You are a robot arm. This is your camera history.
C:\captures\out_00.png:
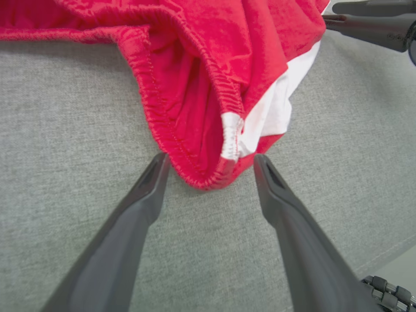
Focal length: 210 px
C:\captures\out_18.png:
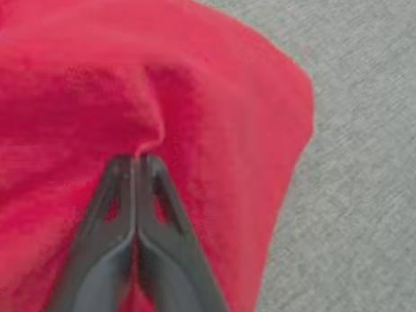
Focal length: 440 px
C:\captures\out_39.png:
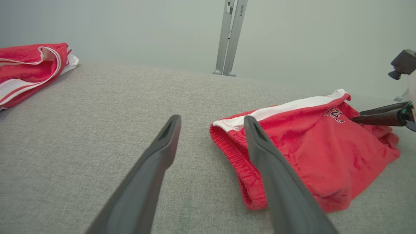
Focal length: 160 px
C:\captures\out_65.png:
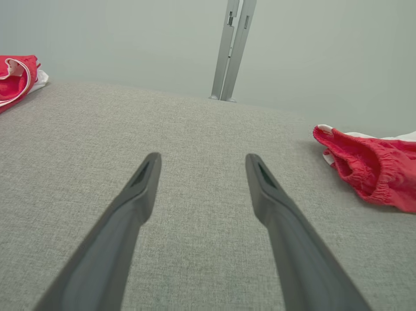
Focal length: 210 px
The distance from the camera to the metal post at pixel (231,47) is 657mm.
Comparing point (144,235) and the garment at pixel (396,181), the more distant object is the garment at pixel (396,181).
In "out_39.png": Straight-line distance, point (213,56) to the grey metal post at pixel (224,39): 84mm.
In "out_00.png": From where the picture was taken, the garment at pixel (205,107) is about 113mm away.
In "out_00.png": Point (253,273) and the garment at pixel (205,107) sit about 96mm from each other.
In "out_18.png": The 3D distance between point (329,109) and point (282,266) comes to 69mm.
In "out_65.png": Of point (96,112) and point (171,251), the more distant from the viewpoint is point (96,112).
